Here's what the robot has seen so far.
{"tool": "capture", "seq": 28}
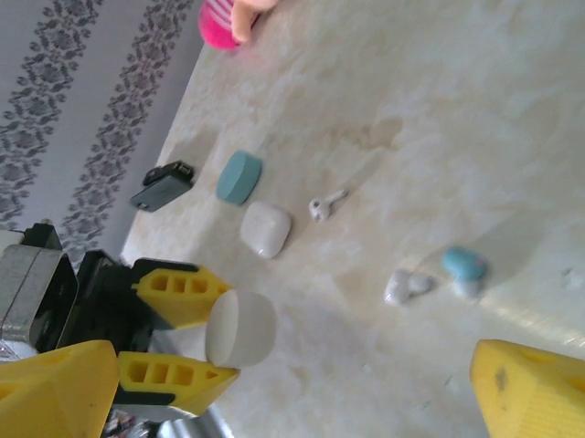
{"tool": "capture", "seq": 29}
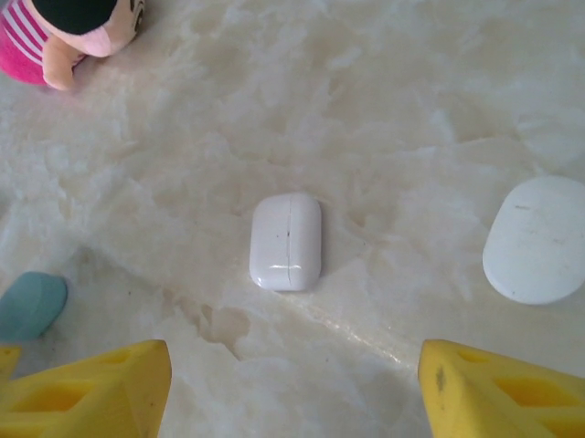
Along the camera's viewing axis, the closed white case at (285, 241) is 20.9 centimeters out.
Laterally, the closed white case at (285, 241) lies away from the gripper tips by 0.4 centimeters to the left.
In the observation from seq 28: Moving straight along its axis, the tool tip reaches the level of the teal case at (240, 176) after 28.7 centimeters.
